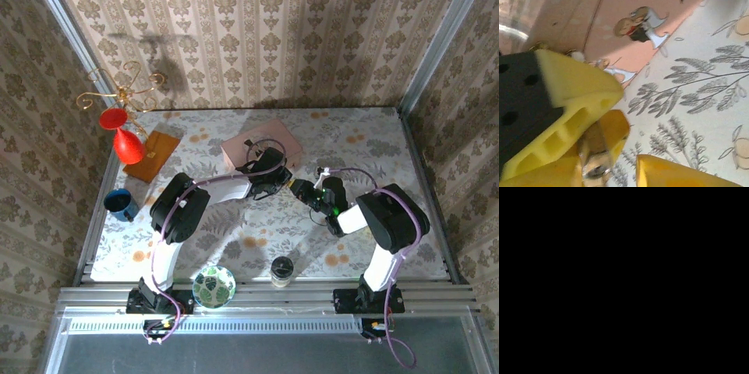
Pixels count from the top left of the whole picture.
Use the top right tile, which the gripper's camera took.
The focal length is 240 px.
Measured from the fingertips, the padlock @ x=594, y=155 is 0.7 centimeters away.
